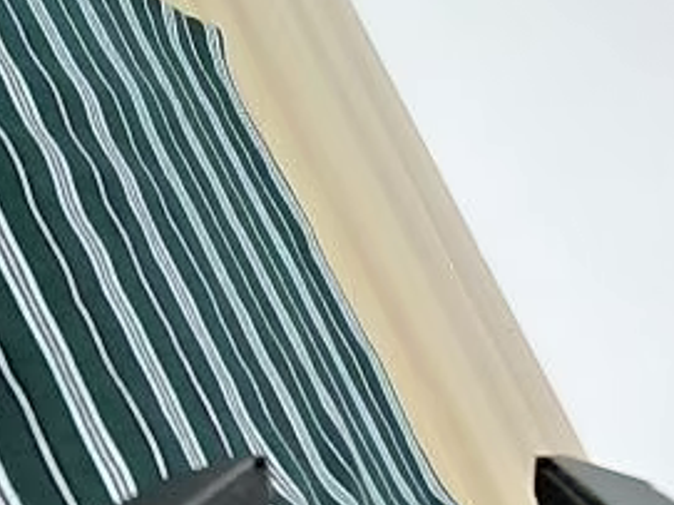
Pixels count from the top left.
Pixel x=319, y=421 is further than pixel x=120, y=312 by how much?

79 mm

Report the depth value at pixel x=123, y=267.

269 mm

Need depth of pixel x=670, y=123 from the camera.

640 mm

